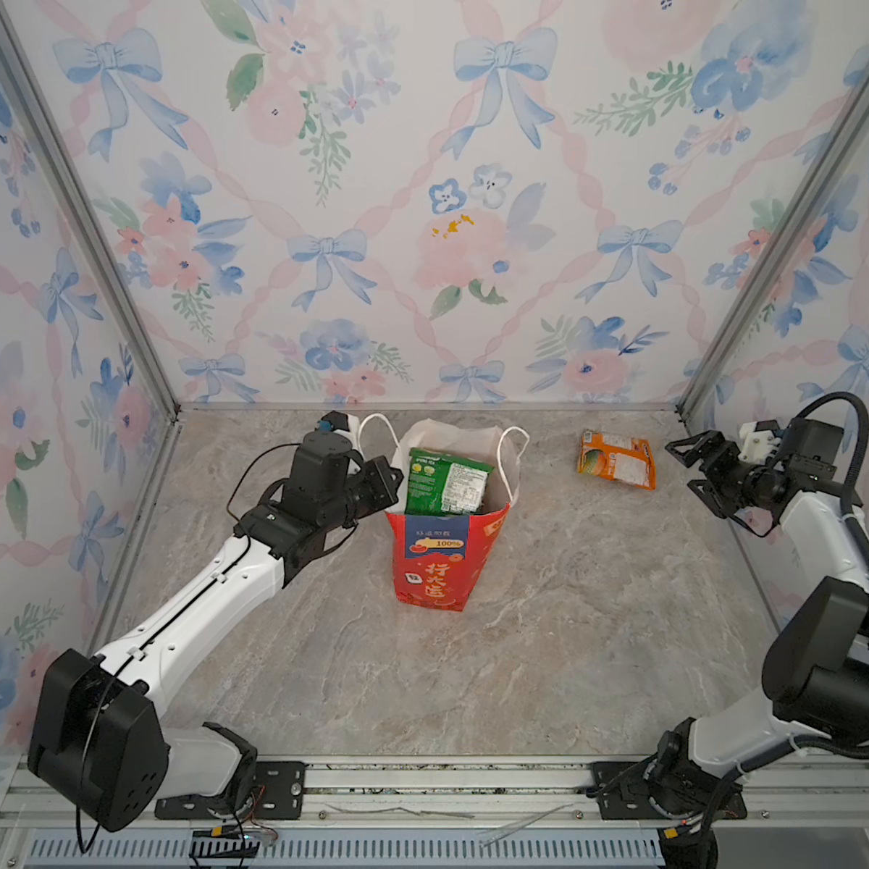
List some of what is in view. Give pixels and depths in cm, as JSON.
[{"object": "aluminium base rail", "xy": [363, 812], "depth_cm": 74.0}]
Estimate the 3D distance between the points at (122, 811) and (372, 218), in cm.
88.9
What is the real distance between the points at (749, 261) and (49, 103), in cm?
118.8
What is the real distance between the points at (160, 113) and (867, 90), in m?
1.019
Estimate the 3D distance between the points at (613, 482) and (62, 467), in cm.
100.7
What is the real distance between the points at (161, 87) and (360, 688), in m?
0.946
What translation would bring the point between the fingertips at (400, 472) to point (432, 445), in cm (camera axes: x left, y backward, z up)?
-5.3, -7.9, 4.3
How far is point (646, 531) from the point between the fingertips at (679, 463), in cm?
19.3
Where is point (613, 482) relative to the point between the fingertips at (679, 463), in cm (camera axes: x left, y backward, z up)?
2.8, -20.2, -3.9
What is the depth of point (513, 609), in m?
0.930
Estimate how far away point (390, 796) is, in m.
0.761
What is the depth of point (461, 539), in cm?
77.4
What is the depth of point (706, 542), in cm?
101.5
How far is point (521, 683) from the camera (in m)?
0.854
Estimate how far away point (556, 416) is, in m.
1.218
